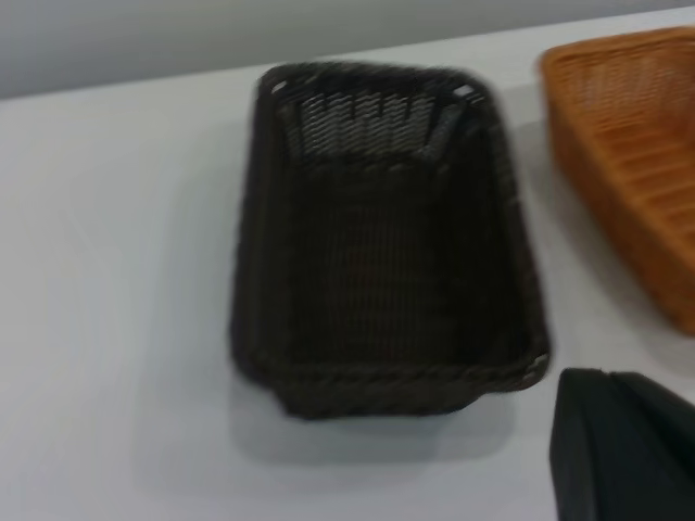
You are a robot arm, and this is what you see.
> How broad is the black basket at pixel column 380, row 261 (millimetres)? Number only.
202
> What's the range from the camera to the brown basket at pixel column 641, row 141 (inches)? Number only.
26.7
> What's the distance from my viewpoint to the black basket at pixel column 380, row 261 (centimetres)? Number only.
56.2
